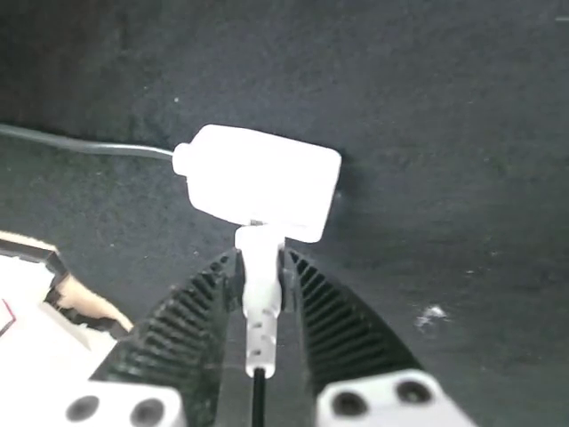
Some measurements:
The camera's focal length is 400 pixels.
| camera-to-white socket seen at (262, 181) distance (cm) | 14 |
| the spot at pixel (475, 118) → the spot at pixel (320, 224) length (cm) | 6 |
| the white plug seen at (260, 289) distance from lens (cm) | 13 |
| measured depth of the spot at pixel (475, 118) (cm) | 12 |
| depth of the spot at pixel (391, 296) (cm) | 17 |
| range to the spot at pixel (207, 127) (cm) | 15 |
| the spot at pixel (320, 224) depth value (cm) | 14 |
